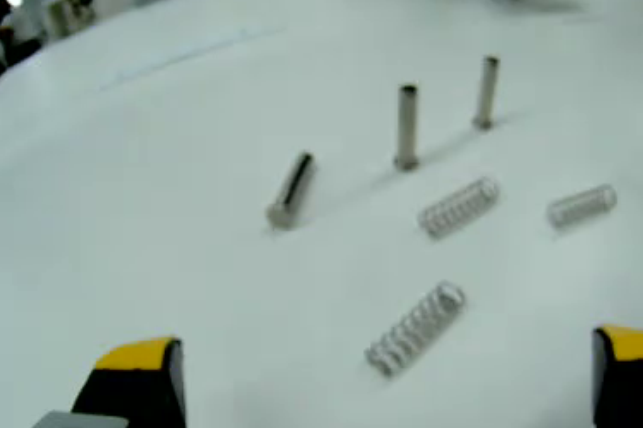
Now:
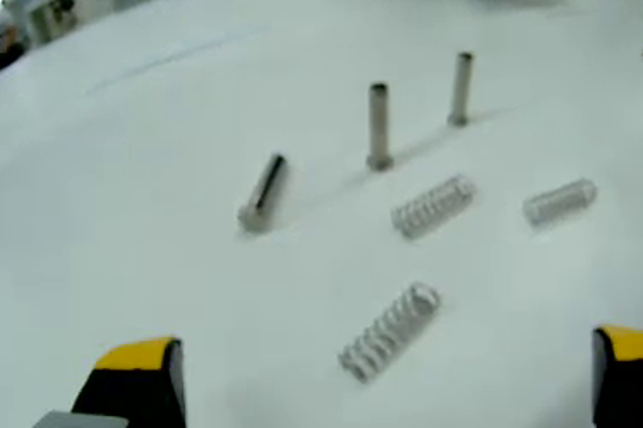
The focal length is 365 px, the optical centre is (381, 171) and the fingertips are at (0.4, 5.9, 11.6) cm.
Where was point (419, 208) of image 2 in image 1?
[445, 209]
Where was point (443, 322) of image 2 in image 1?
[467, 320]
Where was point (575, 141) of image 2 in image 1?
[595, 147]
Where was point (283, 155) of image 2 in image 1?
[310, 153]
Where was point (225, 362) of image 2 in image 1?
[241, 359]
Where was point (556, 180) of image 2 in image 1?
[579, 185]
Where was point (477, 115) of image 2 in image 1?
[500, 118]
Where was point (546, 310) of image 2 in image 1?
[565, 312]
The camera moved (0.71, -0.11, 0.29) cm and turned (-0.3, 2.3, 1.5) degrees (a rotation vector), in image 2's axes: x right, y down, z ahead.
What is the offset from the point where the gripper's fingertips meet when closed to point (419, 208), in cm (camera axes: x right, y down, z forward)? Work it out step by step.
Match in image 1: (445, 209)
Lens distortion: too large to triangulate
Depth: about 20.4 cm
Right of the camera = (x - centre x) * depth / focal length = (419 - 381) * 20.4 / 365 = 2.1 cm
Down from the camera = (y - centre y) * depth / focal length = (208 - 171) * 20.4 / 365 = 2.1 cm
Offset = (right, down, depth) - fingertips = (2.1, 2.1, 20.4) - (0.4, 5.9, 11.6) = (1.7, -3.8, 8.8) cm
Would closing now pinch that exact spot? no
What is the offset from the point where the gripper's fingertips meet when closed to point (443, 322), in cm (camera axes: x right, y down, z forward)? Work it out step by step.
Match in image 1: (467, 320)
Lens distortion: too large to triangulate
Depth: about 15.7 cm
Right of the camera: about 2.8 cm
Down from the camera: about 7.0 cm
Offset = (right, down, depth) - fingertips = (2.8, 7.0, 15.7) - (0.4, 5.9, 11.6) = (2.4, 1.1, 4.1) cm
Would closing now pinch that exact spot? no
